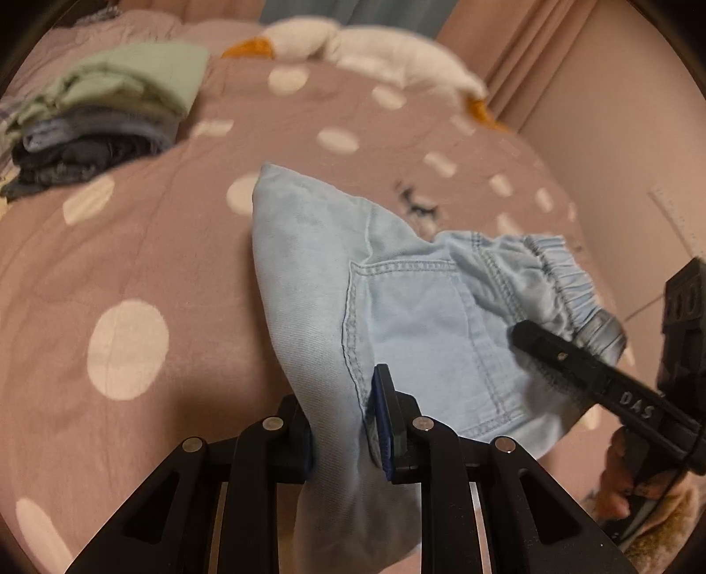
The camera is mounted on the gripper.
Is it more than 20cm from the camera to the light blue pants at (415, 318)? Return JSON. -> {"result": false}
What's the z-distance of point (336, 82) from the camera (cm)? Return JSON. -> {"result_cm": 37.3}
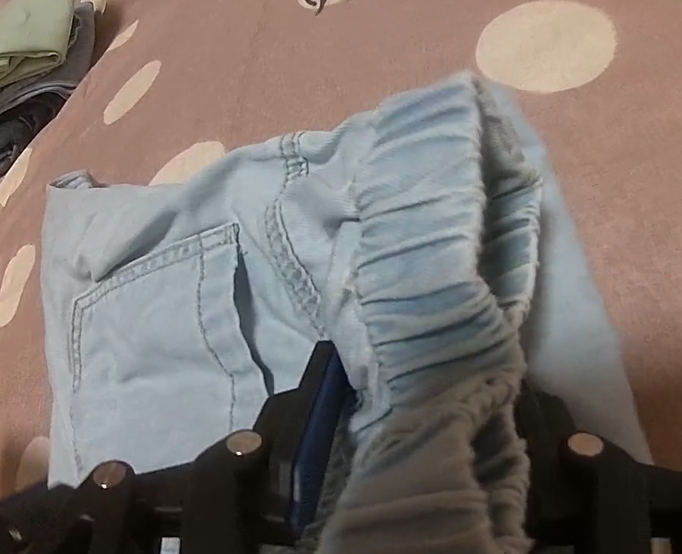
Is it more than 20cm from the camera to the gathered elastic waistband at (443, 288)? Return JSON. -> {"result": false}
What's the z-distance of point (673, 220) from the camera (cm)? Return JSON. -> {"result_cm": 11.8}
